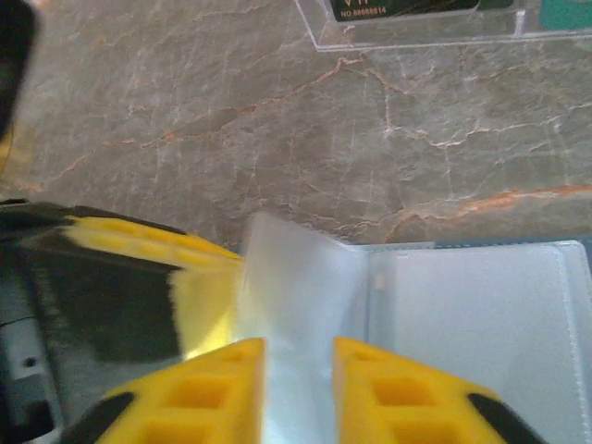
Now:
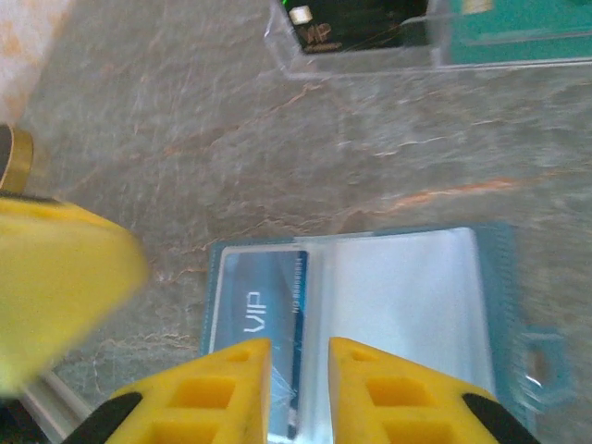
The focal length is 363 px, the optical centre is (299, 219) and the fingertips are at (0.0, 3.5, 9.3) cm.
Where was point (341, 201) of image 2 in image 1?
[390, 201]
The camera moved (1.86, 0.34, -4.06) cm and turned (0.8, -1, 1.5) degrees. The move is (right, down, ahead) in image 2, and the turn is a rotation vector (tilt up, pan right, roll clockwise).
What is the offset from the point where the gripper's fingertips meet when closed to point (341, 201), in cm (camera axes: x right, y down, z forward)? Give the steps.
In image 1: (390, 201)
Lens distortion: small
With the camera's turn undone = (390, 201) rotated by (-0.8, 1, -1.5) degrees = (396, 204)
Parallax in x = 396 - 341 = 55 px
Pixels from centre = 396 - 299 = 97 px
Depth = (focal length · move right - pixels from centre · move ahead) / parallax = (363 · 1.86 - 97 · (-4.06)) / 55 = (675.18 - (-393.82)) / 55 = 1069 / 55 = 19.4 cm
Right of the camera = (x - centre x) · depth / focal length = (341 - 299) · 19.4 / 363 = 2.2 cm
Down from the camera = (y - centre y) · depth / focal length = (201 - 219) · 19.4 / 363 = -1.0 cm
Offset = (right, down, depth) - fingertips = (2.2, -1.0, 19.4) - (0.0, 3.5, 9.3) = (2.2, -4.5, 10.1) cm
Is that point where the fingertips would close? no
